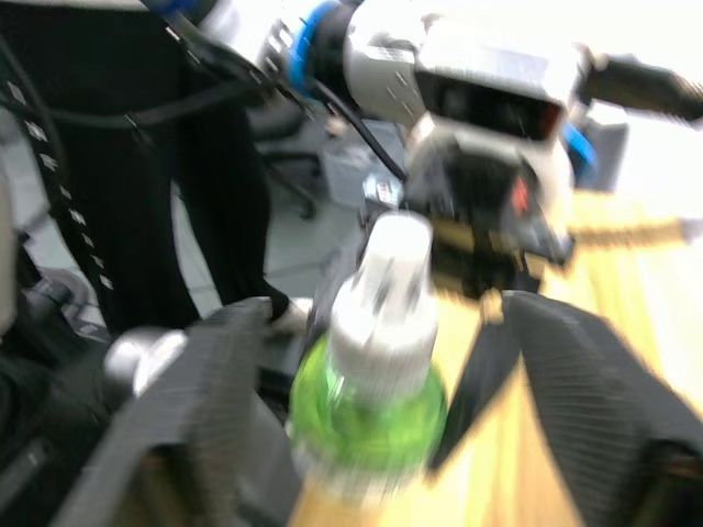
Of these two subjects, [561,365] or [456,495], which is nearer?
[561,365]

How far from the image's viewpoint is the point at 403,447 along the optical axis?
0.373 feet

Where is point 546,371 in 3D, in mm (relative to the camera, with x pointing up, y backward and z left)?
(-22, -85, -38)

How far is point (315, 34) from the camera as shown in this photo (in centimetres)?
25.5

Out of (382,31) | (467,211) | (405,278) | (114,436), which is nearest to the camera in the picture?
(114,436)

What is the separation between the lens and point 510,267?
5.94 inches

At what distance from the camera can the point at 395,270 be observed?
98 mm

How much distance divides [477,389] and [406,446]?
3.1 cm

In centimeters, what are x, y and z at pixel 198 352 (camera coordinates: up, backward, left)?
(-1.6, -7.5, 2.7)

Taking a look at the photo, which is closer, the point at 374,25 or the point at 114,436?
the point at 114,436

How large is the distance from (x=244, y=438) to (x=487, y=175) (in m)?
0.109

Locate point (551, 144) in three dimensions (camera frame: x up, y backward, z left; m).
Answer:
(0.037, -0.134, -0.062)

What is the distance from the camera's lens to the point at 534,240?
14.7 centimetres

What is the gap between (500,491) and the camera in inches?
9.79

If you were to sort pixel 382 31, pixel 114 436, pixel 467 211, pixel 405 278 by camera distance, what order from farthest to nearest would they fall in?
pixel 382 31 → pixel 467 211 → pixel 405 278 → pixel 114 436

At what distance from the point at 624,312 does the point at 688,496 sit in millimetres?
329

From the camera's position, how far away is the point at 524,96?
0.390 feet

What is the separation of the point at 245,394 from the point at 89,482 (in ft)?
0.099

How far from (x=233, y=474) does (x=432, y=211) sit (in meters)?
0.104

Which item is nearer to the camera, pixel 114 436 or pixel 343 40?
pixel 114 436

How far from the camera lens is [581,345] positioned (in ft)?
0.242

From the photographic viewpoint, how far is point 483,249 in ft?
0.491

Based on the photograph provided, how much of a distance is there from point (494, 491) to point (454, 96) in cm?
22.6
